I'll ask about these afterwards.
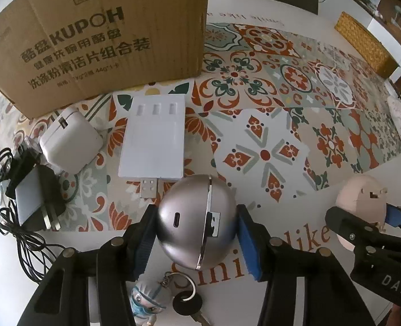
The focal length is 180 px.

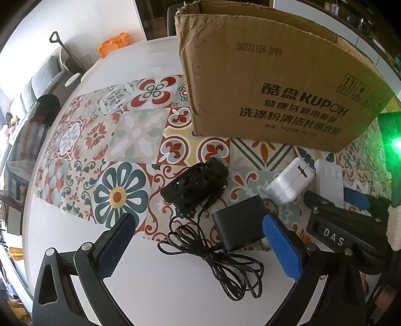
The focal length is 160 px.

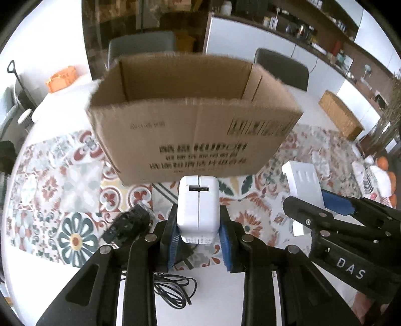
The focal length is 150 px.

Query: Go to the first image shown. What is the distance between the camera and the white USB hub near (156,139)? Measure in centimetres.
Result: 12.7 centimetres
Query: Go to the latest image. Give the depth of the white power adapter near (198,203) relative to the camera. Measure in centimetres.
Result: 10.3 centimetres
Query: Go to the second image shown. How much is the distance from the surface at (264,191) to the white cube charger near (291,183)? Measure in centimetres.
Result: 4.7 centimetres
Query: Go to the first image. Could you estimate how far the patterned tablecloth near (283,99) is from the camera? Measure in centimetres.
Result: 17.2 centimetres
